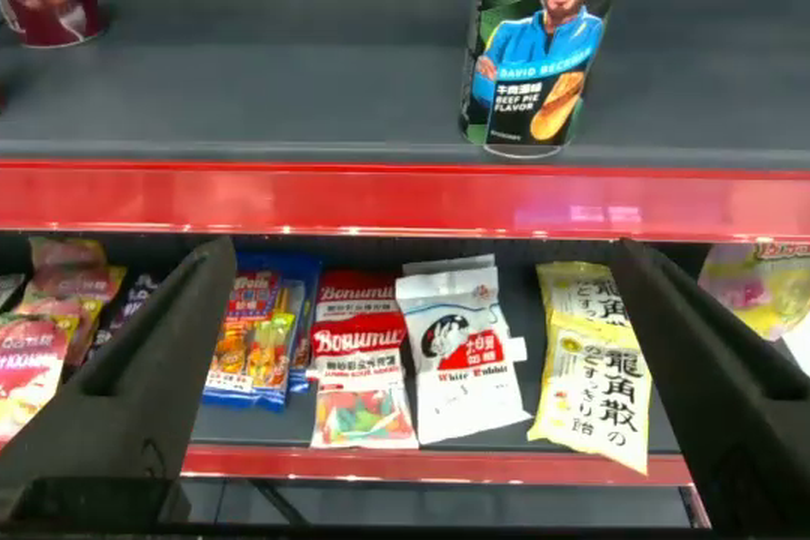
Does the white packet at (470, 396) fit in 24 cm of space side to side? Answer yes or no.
Yes.

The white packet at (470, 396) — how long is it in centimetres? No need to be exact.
21

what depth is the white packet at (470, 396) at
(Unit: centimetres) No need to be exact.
60

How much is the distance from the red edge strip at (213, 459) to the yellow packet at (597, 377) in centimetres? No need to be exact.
48

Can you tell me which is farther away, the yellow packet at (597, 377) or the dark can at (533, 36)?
yellow packet

